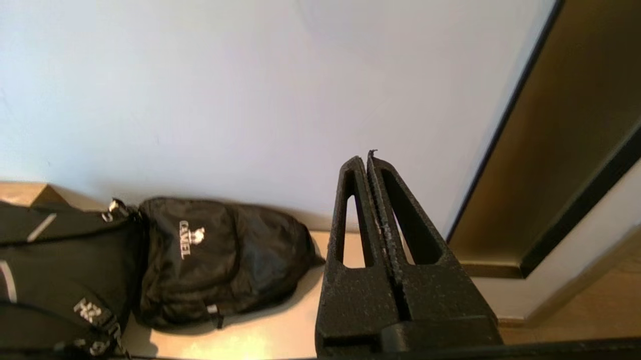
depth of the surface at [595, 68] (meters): 0.54
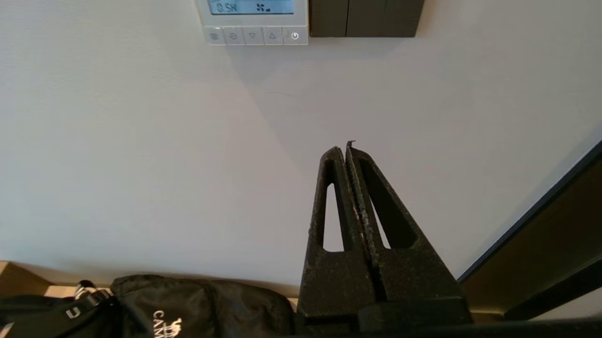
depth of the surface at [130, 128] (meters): 0.40
